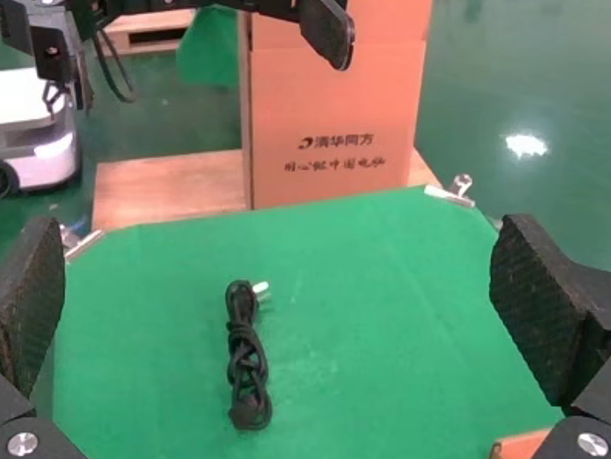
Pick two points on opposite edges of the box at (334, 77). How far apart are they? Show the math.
Actual span ~ 41.6 cm
Edge pixels: (241, 77), (421, 77)
Span in pixels = 421 - 241 = 180 px
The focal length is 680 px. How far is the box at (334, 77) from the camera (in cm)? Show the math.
Distance = focal length * actual span / span in pixels = 680 * 41.6 / 180 = 157.2 cm
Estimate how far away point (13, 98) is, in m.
2.207
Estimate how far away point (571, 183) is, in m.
1.890
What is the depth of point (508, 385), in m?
0.716
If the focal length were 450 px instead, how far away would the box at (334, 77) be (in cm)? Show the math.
Distance = focal length * actual span / span in pixels = 450 * 41.6 / 180 = 104.0 cm
